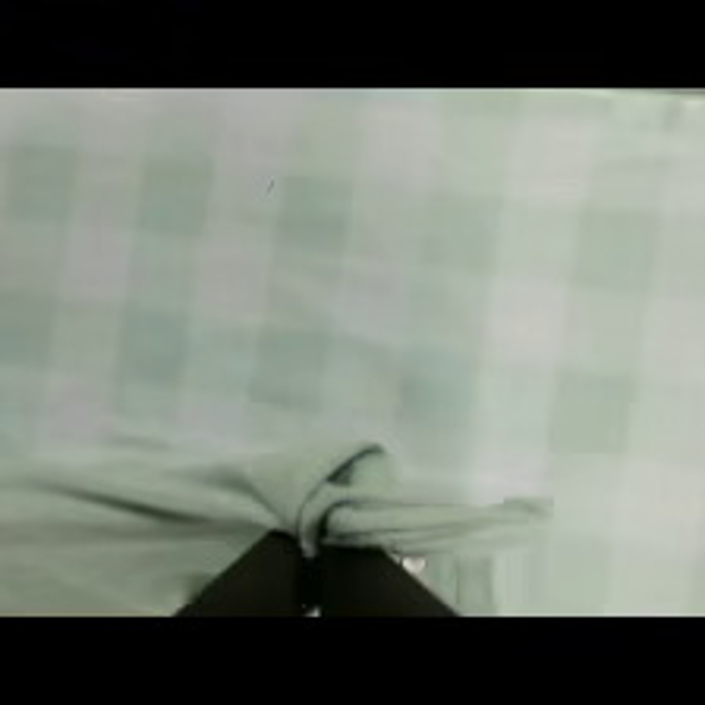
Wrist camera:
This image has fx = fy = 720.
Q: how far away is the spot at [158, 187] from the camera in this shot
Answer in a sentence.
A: The camera is separated from the spot at [158, 187] by 41.3 cm.
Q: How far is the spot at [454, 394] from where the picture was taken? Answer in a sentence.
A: The distance from the camera to the spot at [454, 394] is 38.9 cm.
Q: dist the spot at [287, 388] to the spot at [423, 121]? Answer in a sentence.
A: distance from the spot at [287, 388] to the spot at [423, 121] is roughly 16.7 cm
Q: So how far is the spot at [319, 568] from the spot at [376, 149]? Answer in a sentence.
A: The Euclidean distance from the spot at [319, 568] to the spot at [376, 149] measures 28.7 cm.
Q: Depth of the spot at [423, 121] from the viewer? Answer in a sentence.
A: From the lens, the spot at [423, 121] is about 40.1 cm away.
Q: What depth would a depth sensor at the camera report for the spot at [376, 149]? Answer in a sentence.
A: The z-distance from the camera to the spot at [376, 149] is 40.3 cm.
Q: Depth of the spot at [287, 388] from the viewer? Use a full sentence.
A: The camera's distance to the spot at [287, 388] comes out to 39.9 cm.
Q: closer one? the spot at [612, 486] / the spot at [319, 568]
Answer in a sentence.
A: Of the spot at [612, 486] and the spot at [319, 568], the shallower in depth is the spot at [319, 568].
